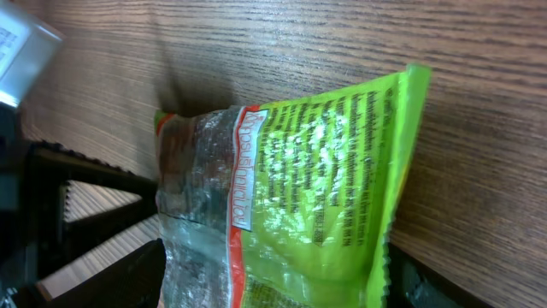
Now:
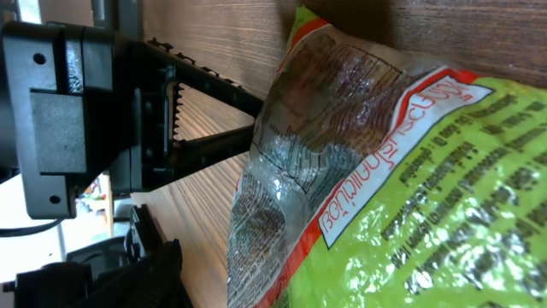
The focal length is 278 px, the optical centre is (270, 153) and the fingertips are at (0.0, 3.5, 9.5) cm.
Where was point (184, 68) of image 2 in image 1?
[78, 170]
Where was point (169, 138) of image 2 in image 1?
[63, 228]
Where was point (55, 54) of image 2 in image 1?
out of view
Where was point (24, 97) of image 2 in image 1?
out of view
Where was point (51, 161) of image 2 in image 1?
out of view
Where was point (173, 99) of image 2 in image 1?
[64, 194]
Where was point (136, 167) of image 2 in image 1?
[31, 261]
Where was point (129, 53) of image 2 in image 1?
[26, 170]
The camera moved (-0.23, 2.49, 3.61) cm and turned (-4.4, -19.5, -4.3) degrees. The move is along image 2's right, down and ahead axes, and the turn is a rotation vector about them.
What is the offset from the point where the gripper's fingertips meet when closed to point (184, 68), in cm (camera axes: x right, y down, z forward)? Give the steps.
In image 1: (78, 170)
Lens distortion: small
Corrected for the turn = (78, 170) rotated by (4.4, 19.5, 4.3) degrees = (195, 138)
Disparity in y = 138 - 68 = 70 px
Pixels from centre = 138 - 153 = -15 px
Depth = (focal length · move down - pixels from centre · move ahead) / disparity = (278 · 2.49 - (-15) · 3.61) / 70 = (692.22 - (-54.15)) / 70 = 746.37 / 70 = 10.7 cm
Right of the camera = (x - centre x) · depth / focal length = (184 - 270) · 10.7 / 278 = -3.3 cm
Down from the camera = (y - centre y) · depth / focal length = (68 - 153) · 10.7 / 278 = -3.3 cm
Offset = (right, down, depth) - fingertips = (-3.3, -3.3, 10.7) - (0.0, 3.5, 9.5) = (-3.3, -6.8, 1.2) cm
Is that point where the fingertips would close? no
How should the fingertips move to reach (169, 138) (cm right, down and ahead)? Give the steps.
In image 1: (63, 228)
Lens distortion: small
Corrected for the turn = (63, 228) rotated by (4.4, 19.5, 4.3) degrees = (183, 185)
Disparity in y = 185 - 138 = 47 px
Pixels from centre = 185 - 153 = 32 px
Depth = (focal length · move down - pixels from centre · move ahead) / disparity = (278 · 2.49 - 32 · 3.61) / 47 = (692.22 - 115.52) / 47 = 576.7 / 47 = 12.3 cm
Right of the camera = (x - centre x) · depth / focal length = (169 - 270) · 12.3 / 278 = -4.5 cm
Down from the camera = (y - centre y) · depth / focal length = (138 - 153) · 12.3 / 278 = -0.7 cm
Offset = (right, down, depth) - fingertips = (-4.5, -0.7, 12.3) - (0.0, 3.5, 9.5) = (-4.5, -4.2, 2.8) cm
Is that point where the fingertips would close? no
